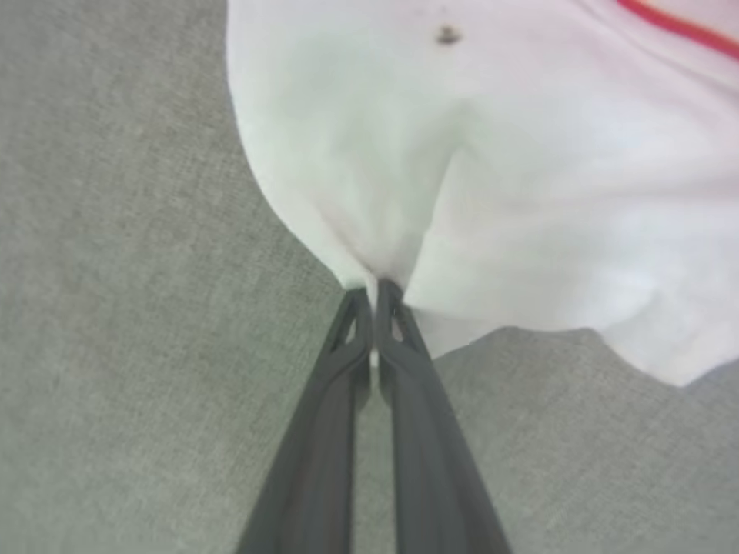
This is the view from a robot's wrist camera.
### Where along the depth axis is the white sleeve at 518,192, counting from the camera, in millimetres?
90 millimetres

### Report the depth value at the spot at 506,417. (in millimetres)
107 millimetres

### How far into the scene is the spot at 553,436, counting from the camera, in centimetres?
10.7 centimetres

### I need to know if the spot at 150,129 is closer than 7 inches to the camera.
yes

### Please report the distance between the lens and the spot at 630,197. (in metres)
0.086 metres

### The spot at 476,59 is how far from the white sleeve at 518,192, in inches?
1.3 inches

